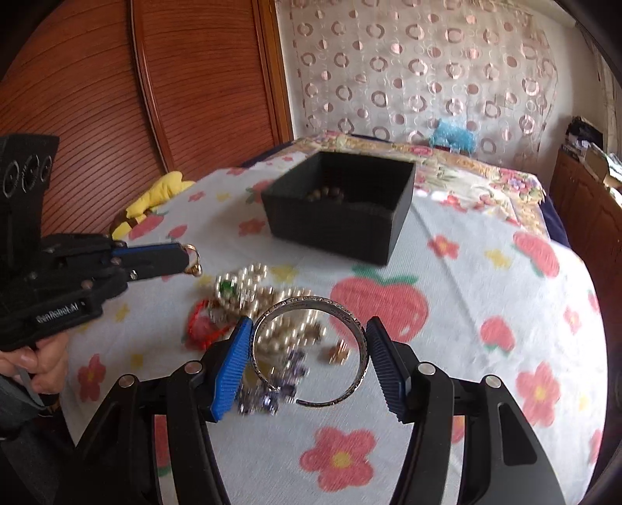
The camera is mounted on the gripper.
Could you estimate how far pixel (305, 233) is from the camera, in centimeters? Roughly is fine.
22 cm.
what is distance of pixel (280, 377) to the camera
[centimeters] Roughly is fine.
13 cm.
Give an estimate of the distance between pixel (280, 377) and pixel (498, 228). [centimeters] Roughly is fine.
29 cm.
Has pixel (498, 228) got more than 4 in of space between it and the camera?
Yep.
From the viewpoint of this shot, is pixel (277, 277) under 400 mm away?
Yep.
